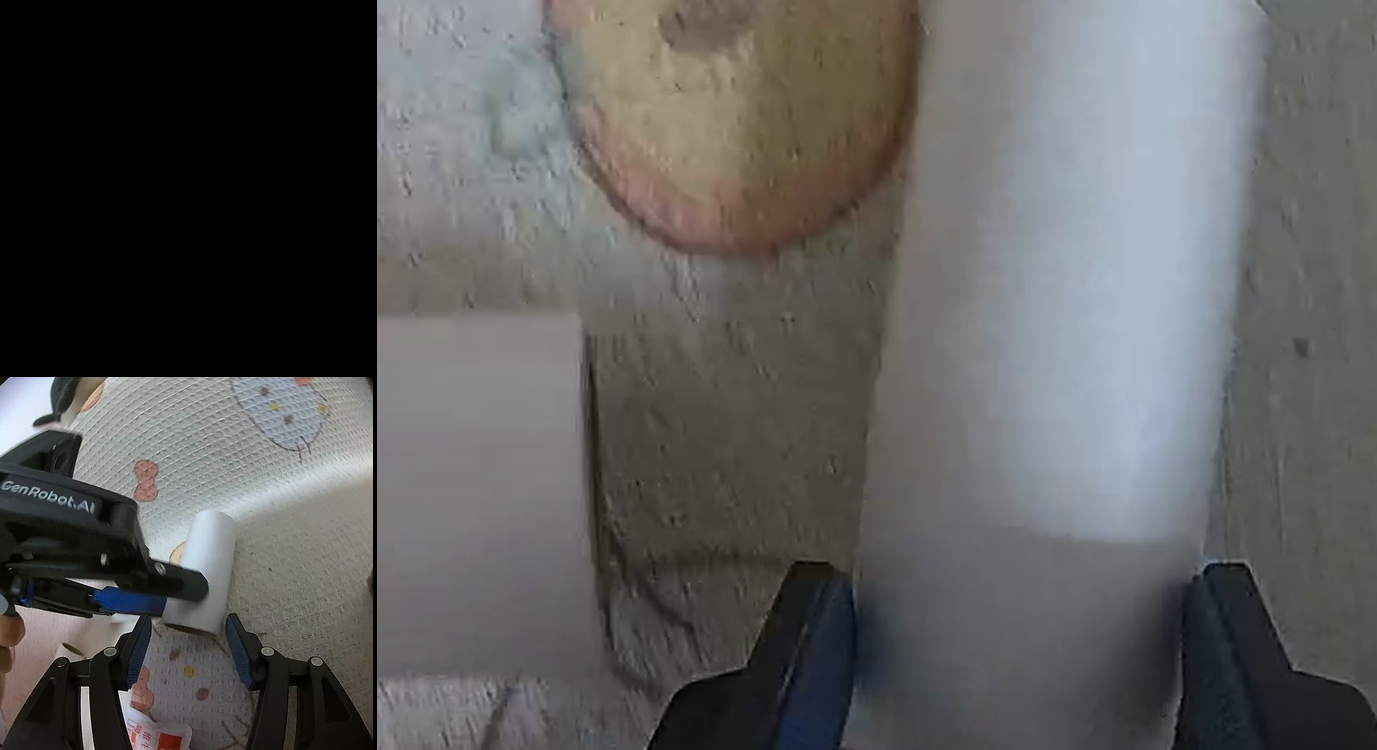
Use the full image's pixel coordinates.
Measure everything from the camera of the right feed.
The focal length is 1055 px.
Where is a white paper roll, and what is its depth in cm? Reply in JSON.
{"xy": [1073, 351], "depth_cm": 11.7}
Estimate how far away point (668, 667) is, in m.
0.143
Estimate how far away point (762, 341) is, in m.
0.149
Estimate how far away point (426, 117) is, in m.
0.130
